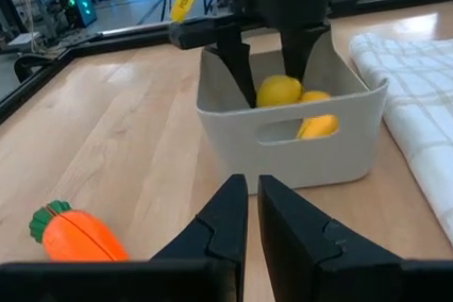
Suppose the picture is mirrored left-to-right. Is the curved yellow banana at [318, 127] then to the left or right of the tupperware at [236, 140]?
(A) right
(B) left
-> B
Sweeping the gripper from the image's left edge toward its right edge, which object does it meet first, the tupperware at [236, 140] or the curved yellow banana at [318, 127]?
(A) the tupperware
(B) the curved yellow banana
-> A
